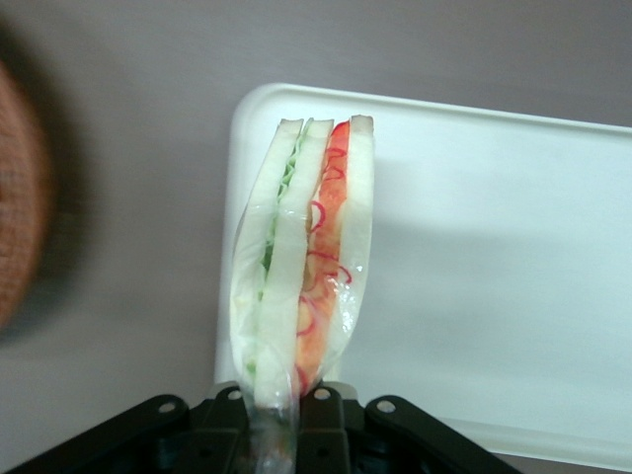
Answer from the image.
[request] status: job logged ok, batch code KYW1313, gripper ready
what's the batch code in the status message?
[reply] the batch code is KYW1313.
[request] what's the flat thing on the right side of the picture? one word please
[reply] tray
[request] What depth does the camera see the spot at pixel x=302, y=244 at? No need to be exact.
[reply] around 13 centimetres
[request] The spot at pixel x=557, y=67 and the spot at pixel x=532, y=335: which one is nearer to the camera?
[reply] the spot at pixel x=557, y=67
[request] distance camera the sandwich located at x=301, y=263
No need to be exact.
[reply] around 13 centimetres
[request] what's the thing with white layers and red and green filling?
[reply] it's a sandwich in clear plastic wrap.
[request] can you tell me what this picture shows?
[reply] a black gripper is holding a wrapped sandwich over a white tray on a grey surface, with part of a brown woven object at the left edge.
